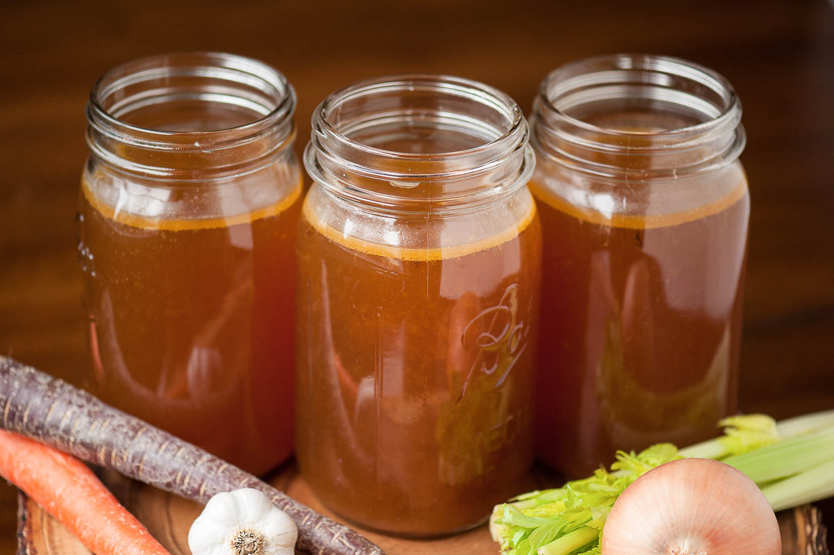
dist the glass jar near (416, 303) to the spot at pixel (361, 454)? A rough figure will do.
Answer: I'd say 3 inches.
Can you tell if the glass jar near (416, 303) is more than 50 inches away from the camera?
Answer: No.
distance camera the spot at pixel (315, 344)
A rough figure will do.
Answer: Roughly 25 inches from the viewpoint.
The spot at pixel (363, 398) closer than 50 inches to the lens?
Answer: Yes.
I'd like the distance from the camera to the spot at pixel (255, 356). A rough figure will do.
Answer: Looks like 26 inches.
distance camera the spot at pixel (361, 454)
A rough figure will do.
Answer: About 25 inches from the camera.
